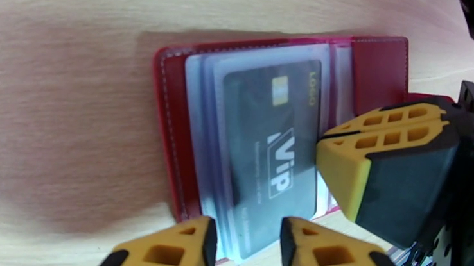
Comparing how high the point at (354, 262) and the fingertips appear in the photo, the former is lower.
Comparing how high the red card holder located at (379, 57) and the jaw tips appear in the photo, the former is higher.
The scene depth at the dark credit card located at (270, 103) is 11 cm.
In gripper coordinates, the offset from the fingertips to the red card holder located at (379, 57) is 8 cm to the right, 4 cm up and 8 cm forward.
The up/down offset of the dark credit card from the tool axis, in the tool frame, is 3 cm up.
